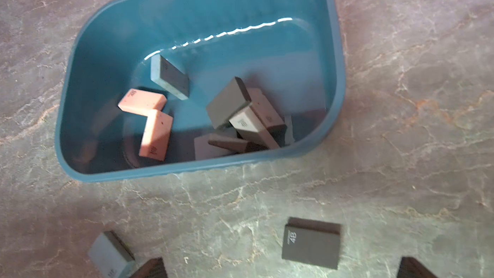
### Nudging the grey-blue eraser sideways with fingers on its left side in the camera's view: toward the gripper or away from the gripper?
Toward the gripper.

### If the hand sits mid-frame, which side of it, left or right, has more room to spare because of the grey-blue eraser?
Right.

